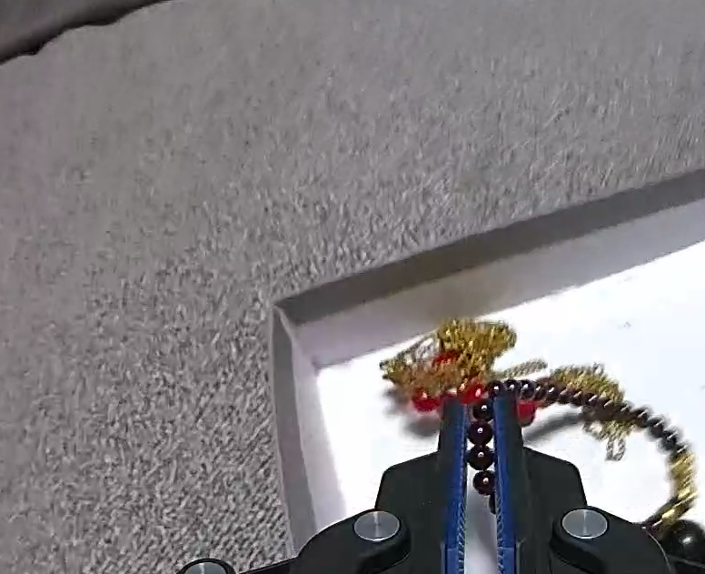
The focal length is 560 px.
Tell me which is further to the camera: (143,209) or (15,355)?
(143,209)

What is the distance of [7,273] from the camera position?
26.1 centimetres

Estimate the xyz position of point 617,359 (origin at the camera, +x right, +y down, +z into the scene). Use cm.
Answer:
(8.4, 2.4, 16.4)

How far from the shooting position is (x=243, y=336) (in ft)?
0.67

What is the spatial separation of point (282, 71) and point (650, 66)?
22.5 cm

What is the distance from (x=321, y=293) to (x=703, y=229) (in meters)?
0.14

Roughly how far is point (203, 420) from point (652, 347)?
0.502 ft

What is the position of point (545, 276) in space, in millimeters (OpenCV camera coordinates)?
(64, -4, 179)

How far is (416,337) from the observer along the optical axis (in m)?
0.18

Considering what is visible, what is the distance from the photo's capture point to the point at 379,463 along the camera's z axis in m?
0.16

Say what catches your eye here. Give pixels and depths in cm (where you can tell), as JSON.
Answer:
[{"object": "white tray", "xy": [292, 369], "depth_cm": 16.5}, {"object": "dark-red bead bracelet", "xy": [629, 415]}]

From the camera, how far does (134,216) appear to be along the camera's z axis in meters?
0.27

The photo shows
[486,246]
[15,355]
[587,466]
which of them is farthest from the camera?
[15,355]

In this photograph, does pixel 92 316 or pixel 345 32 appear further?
pixel 345 32

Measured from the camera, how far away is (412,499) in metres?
0.09

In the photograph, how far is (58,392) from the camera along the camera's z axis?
0.20m

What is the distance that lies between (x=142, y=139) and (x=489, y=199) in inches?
8.43

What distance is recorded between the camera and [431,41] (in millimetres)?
328
